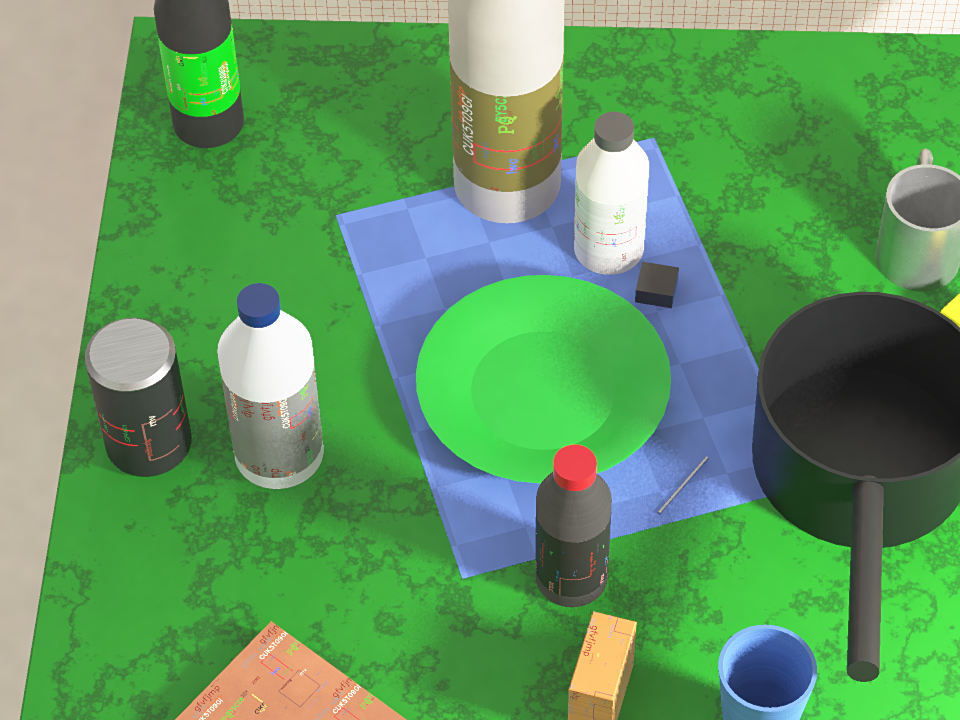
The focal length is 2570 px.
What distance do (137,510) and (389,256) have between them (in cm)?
30.3

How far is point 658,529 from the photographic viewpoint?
6.302 feet

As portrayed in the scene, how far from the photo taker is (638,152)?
1977 millimetres

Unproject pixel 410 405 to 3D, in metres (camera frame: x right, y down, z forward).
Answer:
(-0.054, 0.035, 1.989)

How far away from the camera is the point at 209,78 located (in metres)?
2.076

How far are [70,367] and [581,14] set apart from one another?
0.842 meters

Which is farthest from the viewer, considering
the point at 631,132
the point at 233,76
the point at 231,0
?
the point at 231,0

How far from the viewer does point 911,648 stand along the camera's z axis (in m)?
1.859

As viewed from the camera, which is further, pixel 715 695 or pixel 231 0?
pixel 231 0

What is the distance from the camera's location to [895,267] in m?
2.035

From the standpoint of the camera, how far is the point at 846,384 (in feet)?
6.529

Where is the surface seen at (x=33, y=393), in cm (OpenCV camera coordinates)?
(-51.1, 3.8, 294.5)

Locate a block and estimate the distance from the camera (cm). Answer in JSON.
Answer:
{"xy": [656, 284], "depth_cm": 203.4}

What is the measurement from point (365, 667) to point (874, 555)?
37.4 cm

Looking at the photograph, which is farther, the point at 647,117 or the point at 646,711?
the point at 647,117

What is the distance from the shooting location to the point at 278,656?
1.845 metres

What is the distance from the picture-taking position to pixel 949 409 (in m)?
1.970

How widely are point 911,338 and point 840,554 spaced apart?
178mm
